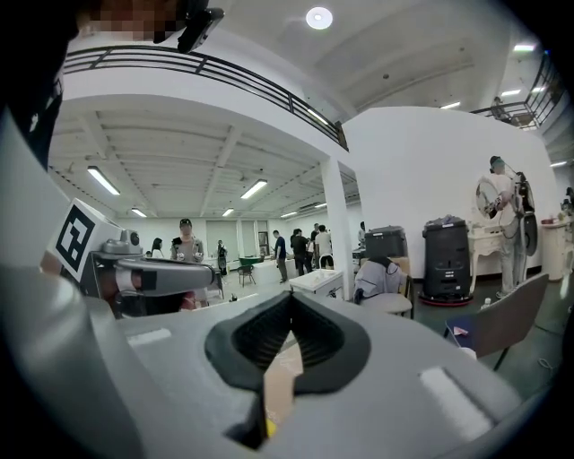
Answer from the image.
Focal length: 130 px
Find the distance between the spot at [395, 290] and the camera. The spot at [395, 290] sits about 1.04m away.
How far does the camera sit from the spot at [256, 208]? Somewhere near 5.14m.
Report the depth value at the spot at [282, 182]. Maybe 3.52m.
Estimate depth: the spot at [296, 250]. 3.65m.
